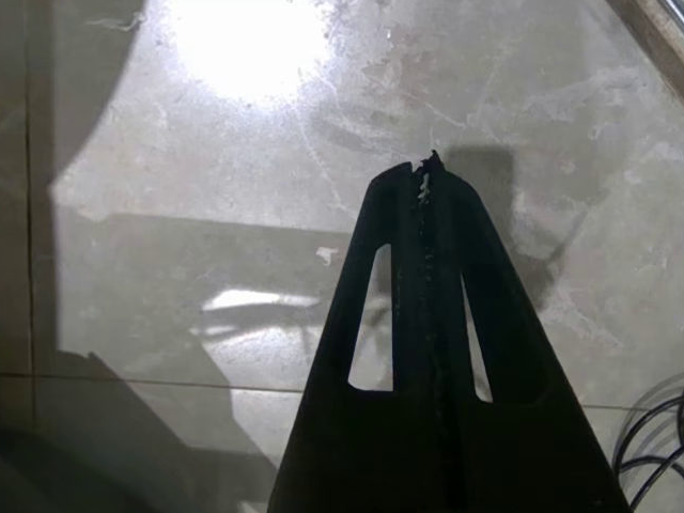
How far is the spot at (51, 164) from the spot at (63, 41) in mm? Just the number.
Answer: 92
The spot at (628, 271) is how far from the camera in mm? Just the number.
Answer: 532
In this picture, how far from the camera is the spot at (501, 77) in mm? Just the number.
Answer: 502
depth of the spot at (602, 215)
In mm, please. Just the number.
Answer: 523
If you stretched a string from the spot at (254, 27) straight to the spot at (383, 3), how long would it be in mm? Just the number.
Answer: 95
What's the depth to the spot at (63, 41) in mm? Just the number.
Answer: 499
